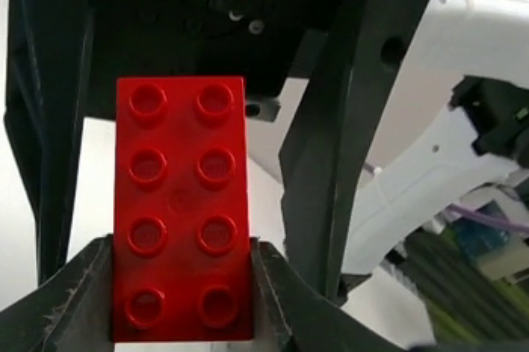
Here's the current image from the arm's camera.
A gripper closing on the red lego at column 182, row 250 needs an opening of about 3.1 centimeters.
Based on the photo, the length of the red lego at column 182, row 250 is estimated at 6.3 centimeters.
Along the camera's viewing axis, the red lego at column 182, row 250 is 13.6 centimeters out.
